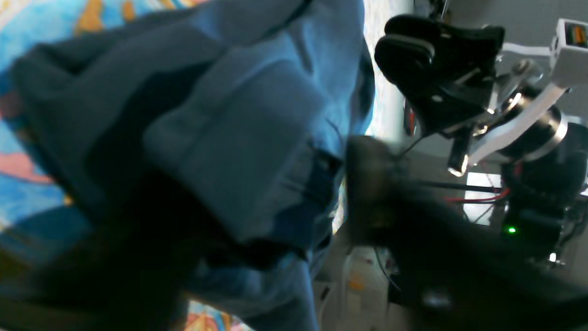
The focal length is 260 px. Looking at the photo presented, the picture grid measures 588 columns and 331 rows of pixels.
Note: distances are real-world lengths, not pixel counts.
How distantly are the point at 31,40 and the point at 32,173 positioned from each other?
0.04 m

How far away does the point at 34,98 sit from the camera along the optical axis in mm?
73

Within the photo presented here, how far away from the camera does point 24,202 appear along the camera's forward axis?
7.4 centimetres

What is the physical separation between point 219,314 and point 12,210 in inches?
4.46

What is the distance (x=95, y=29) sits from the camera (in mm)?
82

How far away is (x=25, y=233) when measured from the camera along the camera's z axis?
0.244 ft

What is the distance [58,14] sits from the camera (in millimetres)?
77

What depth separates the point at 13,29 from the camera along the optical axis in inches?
2.71

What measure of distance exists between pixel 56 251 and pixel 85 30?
6.9cm

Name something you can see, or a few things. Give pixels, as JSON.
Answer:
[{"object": "t-shirt", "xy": [255, 113]}]

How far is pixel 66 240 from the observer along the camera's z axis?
0.273 feet

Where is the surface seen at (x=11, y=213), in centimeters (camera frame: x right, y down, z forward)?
(-7.8, 1.3, 7.2)

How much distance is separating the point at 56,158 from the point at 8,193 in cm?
1.4

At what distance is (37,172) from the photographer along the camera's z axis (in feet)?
0.25

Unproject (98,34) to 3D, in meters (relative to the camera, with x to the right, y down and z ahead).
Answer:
(-0.061, -0.041, 0.082)
